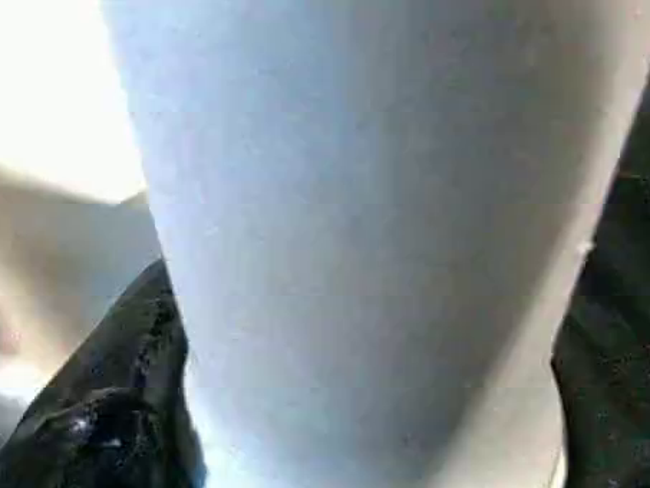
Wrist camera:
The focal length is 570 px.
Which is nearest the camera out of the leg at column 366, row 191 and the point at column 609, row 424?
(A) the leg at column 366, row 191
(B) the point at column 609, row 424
A
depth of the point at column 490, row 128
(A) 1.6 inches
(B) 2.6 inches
A
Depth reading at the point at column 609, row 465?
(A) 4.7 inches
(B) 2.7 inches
B
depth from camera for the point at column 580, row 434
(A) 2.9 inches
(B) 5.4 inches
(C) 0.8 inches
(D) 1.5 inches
A
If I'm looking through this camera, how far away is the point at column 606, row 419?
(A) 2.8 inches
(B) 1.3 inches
A
